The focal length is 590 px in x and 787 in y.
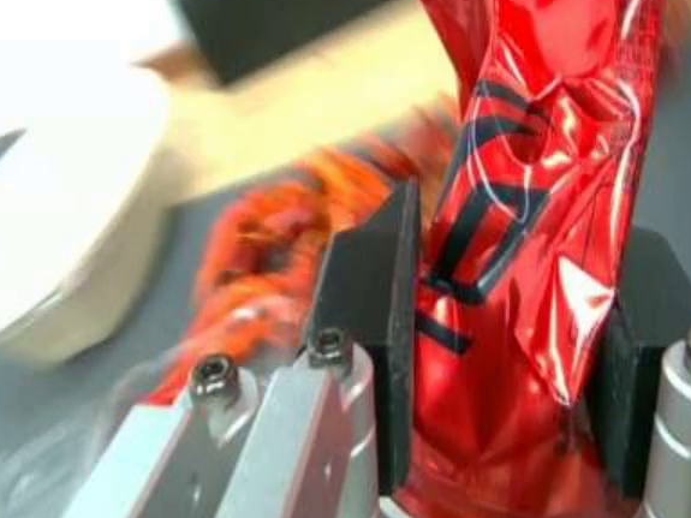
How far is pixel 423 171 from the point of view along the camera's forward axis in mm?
274

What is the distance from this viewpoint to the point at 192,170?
443 millimetres

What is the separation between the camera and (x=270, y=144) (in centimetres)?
40.9

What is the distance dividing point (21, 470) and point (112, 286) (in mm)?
90

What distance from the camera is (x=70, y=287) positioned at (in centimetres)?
37.0

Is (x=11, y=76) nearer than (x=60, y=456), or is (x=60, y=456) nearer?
(x=60, y=456)

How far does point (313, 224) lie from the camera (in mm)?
289

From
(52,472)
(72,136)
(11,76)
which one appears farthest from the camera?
(11,76)

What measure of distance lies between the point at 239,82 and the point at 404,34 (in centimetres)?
15.1

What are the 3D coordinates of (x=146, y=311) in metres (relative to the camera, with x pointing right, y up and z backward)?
(-0.117, -0.023, -0.378)

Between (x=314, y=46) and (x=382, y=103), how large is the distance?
0.118 m

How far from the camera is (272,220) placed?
30.6 cm

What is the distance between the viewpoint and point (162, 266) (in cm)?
39.8

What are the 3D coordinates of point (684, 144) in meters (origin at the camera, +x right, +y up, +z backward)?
(0.144, 0.036, -0.227)

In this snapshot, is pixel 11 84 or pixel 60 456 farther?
pixel 11 84

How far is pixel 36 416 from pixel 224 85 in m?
0.228

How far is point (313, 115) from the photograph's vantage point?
1.320 ft

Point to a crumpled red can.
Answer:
(541, 71)
